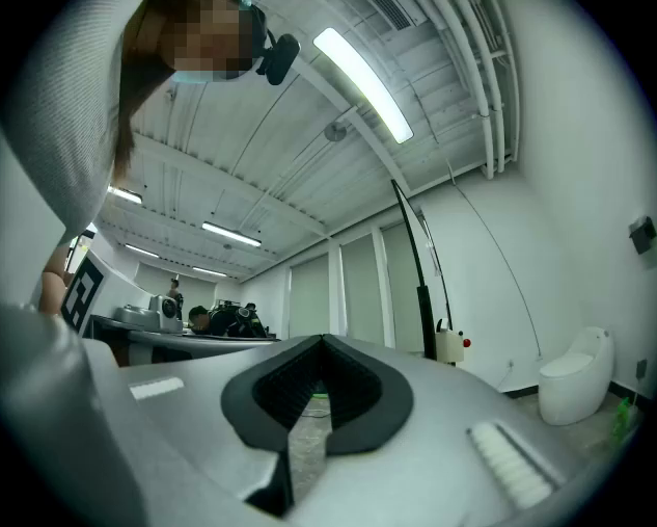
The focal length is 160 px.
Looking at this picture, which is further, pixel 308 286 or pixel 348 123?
pixel 308 286

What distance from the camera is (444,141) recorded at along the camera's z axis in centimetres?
131.6

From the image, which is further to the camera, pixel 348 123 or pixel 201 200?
pixel 201 200

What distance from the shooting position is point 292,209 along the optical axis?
2.44 m

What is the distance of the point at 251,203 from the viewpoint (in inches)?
89.55

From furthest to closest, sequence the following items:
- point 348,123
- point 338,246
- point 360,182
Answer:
point 338,246 → point 360,182 → point 348,123

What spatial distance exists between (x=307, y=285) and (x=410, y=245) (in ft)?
7.29

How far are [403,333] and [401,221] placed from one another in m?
1.63

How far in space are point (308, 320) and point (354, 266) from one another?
4.768ft

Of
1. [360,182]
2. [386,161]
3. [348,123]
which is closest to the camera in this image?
[348,123]

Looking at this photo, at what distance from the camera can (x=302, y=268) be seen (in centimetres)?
373.4

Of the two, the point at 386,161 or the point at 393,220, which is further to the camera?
the point at 393,220

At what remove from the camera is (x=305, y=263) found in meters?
3.70

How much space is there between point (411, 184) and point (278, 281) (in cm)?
366.5

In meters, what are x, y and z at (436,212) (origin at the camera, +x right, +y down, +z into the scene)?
(1.457, -0.678, 1.825)

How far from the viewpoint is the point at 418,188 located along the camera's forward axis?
72.91 inches

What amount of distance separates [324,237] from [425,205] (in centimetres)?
183.8

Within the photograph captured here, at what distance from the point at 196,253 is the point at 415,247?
5.32 meters

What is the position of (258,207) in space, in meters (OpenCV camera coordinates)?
(-1.153, -0.932, 2.383)

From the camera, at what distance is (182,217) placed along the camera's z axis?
2.33m

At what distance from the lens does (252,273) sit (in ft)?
16.47

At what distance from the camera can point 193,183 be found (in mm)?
1700

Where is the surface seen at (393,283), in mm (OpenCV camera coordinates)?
(921, 279, 2115)
